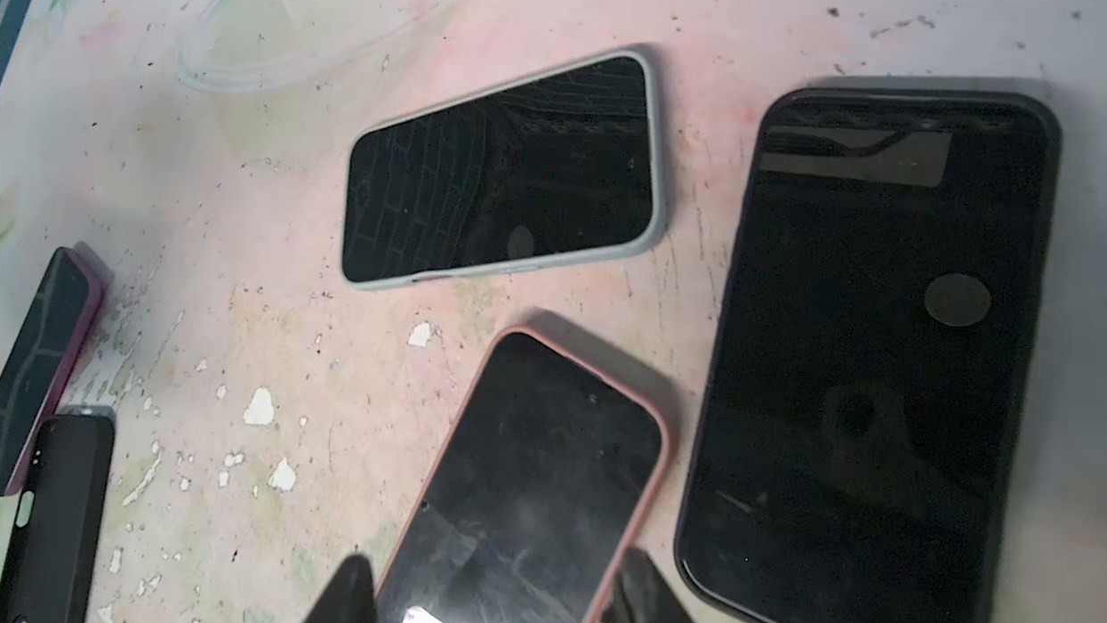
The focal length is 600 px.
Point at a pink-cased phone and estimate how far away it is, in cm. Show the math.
Location: (526, 513)
Edges: (411, 519), (601, 612)
Span in pixels = sqrt((601 - 411)^2 + (612 - 519)^2) = 212 px
Real span ≈ 7.5 cm
Depth = focal length * real span / span in pixels = 600 * 7.5 / 212 = 21.2 cm
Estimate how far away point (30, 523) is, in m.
0.369
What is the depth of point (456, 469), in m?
0.226
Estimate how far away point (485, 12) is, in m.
0.285
